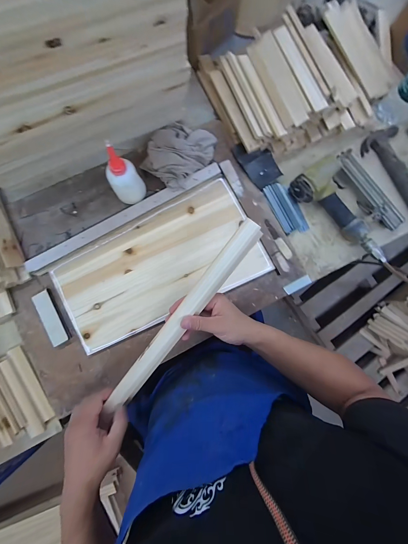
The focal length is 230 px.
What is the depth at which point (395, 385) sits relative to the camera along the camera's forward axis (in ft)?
3.596

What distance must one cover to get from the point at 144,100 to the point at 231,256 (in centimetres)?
36.1

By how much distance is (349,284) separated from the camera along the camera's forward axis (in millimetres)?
1150

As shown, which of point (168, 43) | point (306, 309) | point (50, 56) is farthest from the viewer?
point (306, 309)

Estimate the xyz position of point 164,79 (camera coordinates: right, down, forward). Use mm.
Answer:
(-71, -352, 421)

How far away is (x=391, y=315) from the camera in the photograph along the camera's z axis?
1085mm

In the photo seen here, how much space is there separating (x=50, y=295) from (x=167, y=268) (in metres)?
0.242

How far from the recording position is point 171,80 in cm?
42.6

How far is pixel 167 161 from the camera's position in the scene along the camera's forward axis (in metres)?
0.490

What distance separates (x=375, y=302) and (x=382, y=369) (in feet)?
1.051

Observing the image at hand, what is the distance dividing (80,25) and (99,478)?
634mm

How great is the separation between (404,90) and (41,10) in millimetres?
674

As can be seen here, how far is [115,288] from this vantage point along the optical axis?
48.0 centimetres

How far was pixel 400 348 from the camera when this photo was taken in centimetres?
107.2

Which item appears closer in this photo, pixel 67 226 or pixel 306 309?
pixel 67 226

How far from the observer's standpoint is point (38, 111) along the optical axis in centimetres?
36.5

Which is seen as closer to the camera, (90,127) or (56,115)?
(56,115)

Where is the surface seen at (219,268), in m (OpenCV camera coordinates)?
(0.025, -0.006, 0.370)

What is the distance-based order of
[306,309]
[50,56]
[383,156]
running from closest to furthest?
[50,56]
[383,156]
[306,309]

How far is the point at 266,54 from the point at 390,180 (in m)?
0.405

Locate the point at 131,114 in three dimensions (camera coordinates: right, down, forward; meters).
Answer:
(-0.149, -0.326, 0.475)

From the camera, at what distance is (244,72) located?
1.654 ft

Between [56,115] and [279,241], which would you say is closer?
[56,115]
